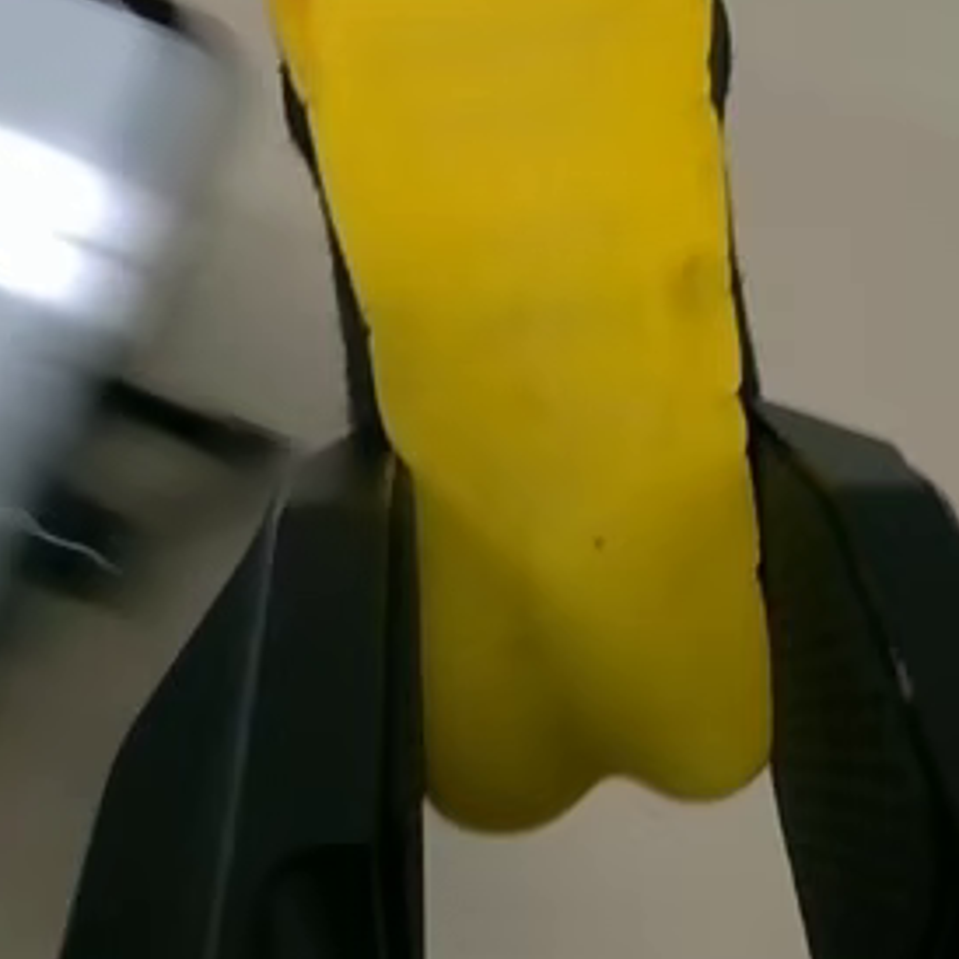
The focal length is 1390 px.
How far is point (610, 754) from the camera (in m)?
0.09
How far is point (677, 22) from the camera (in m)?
0.09
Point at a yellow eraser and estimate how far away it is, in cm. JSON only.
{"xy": [540, 390], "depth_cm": 9.0}
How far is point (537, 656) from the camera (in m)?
0.09
